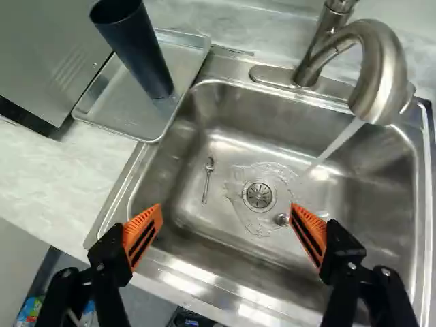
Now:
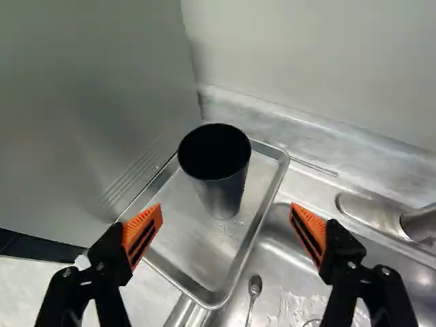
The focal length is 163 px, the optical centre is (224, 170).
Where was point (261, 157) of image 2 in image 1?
[190, 49]
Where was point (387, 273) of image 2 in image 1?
on the gripper
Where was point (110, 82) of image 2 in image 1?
out of view
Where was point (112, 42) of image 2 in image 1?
out of view
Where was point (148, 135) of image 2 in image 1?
[75, 26]
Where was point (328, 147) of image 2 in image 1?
[239, 25]
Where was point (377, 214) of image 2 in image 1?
[278, 75]
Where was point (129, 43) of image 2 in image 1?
out of view
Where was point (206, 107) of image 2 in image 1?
hidden
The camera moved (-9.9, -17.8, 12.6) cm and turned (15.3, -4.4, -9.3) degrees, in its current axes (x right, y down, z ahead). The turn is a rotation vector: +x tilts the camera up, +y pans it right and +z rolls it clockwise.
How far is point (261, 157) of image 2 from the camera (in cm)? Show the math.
In image 1: (190, 49)
Lens distortion: small
Without the rotation = (190, 49) rotated by (-15.3, 4.4, 9.3) degrees = (220, 105)
Shift in y = 105 - 157 = -52 px
Pixels from centre = 105 - 170 = -65 px
Depth = (focal length * move down - pixels from centre * move ahead) / shift = (163 * (-17.8) - (-65) * 12.6) / (-52) = (-2901.4 - (-819)) / (-52) = -2082.4 / (-52) = 40.0 cm
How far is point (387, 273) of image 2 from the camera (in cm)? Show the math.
In image 1: it moves with the camera, so can't triangulate
Estimated depth ~ 9.6 cm
